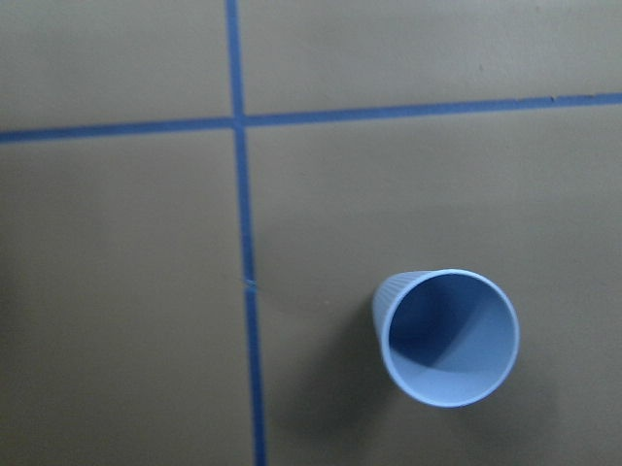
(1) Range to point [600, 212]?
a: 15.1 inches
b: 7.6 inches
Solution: a
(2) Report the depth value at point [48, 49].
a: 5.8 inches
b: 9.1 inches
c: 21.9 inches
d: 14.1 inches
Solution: d
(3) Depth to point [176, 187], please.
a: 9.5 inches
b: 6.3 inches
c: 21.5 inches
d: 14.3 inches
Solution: d
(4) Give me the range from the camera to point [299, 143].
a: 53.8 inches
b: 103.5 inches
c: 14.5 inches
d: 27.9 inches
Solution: c
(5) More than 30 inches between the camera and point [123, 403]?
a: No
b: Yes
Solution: a
